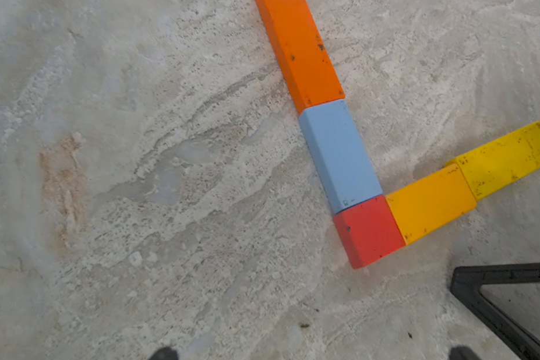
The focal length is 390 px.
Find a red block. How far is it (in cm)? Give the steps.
Pixel: (365, 222)
Endpoints: (342, 243), (394, 221)
Span in the image = sqrt((394 - 342)^2 + (243 - 221)^2) = 56 px
True span ≈ 3.2 cm
Depth = focal length * true span / span in the image = 390 * 3.2 / 56 = 22.3 cm
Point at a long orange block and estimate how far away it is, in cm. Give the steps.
Pixel: (283, 9)
Endpoints: (273, 50), (318, 32)
Span in the image = sqrt((318 - 273)^2 + (50 - 32)^2) = 48 px
True span ≈ 3.2 cm
Depth = focal length * true span / span in the image = 390 * 3.2 / 48 = 26.0 cm
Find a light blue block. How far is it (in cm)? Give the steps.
Pixel: (345, 171)
Endpoints: (321, 104), (358, 203)
Span in the image = sqrt((358 - 321)^2 + (203 - 104)^2) = 106 px
True span ≈ 5.9 cm
Depth = focal length * true span / span in the image = 390 * 5.9 / 106 = 21.7 cm
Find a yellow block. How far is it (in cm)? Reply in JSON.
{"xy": [431, 200], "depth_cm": 23.9}
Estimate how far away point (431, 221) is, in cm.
23.4
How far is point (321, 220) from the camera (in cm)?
22.7
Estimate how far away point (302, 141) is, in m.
0.240
